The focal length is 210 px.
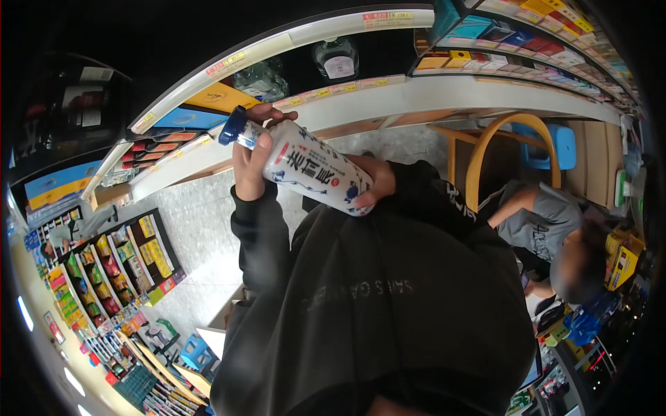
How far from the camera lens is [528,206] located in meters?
0.562

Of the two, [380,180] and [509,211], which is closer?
[380,180]

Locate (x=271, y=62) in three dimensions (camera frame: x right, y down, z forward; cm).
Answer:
(-14.5, -34.2, 39.4)

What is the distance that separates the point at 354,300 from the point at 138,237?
7.407 ft

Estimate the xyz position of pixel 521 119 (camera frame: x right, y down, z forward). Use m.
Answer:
(0.676, -0.328, 0.490)

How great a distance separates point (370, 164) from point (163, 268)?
2221 mm

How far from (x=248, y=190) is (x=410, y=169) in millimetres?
264

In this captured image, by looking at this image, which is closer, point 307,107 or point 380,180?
point 380,180

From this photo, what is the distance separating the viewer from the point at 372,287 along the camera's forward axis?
22.1 centimetres

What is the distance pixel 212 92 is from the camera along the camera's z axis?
331 millimetres

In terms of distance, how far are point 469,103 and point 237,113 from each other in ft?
1.968

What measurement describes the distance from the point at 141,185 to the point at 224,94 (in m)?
0.670

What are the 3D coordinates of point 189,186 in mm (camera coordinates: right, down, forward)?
(-1245, -201, 1518)

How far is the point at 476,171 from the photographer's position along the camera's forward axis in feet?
2.009

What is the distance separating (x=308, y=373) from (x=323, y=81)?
55.1cm

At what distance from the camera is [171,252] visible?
5.536ft

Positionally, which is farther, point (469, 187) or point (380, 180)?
point (469, 187)

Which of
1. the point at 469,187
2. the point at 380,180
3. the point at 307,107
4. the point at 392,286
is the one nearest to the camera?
the point at 392,286

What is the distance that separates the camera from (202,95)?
32.5 cm

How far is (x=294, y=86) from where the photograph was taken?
0.467 meters

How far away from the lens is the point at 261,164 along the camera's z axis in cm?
23.1

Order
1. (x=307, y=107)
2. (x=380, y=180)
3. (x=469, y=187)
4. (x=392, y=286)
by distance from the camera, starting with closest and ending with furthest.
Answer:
(x=392, y=286), (x=380, y=180), (x=307, y=107), (x=469, y=187)

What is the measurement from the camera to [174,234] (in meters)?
1.688
